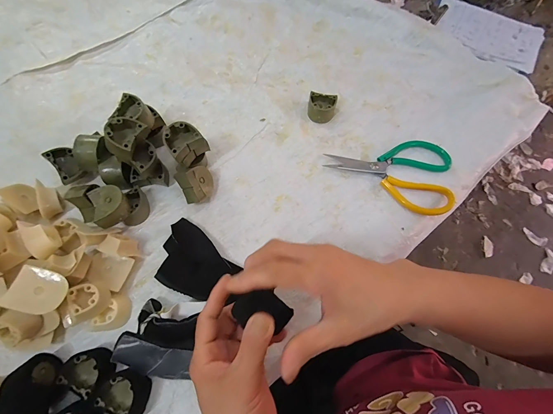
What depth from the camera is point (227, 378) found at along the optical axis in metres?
0.219

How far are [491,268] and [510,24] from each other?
0.871 meters

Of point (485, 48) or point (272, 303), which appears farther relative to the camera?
point (485, 48)

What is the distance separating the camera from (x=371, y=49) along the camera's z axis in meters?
0.510

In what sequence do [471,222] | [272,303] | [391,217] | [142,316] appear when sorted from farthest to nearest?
1. [471,222]
2. [391,217]
3. [142,316]
4. [272,303]

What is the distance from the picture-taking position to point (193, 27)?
20.28 inches

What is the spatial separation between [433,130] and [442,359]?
1.148ft

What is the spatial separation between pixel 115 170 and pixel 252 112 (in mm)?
223

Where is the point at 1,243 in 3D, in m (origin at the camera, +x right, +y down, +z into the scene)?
(-0.303, 0.040, 0.305)

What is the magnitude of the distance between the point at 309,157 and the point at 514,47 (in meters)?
0.470

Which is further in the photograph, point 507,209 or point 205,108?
point 507,209

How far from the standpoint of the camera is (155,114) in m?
0.391

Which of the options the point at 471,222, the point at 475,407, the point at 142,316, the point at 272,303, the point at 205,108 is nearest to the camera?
the point at 475,407

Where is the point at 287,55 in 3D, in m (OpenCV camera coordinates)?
(0.019, -0.280, 0.513)

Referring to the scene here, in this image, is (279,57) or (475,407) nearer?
(475,407)

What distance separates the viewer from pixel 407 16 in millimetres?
522

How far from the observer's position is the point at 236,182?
0.417 meters

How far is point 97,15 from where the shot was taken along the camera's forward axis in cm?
52.3

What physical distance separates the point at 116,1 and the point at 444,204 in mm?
698

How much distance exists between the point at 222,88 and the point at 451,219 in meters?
1.076

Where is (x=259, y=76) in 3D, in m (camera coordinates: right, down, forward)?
(-0.030, -0.232, 0.492)

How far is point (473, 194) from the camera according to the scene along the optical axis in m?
1.182

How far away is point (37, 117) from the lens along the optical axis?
42.6cm
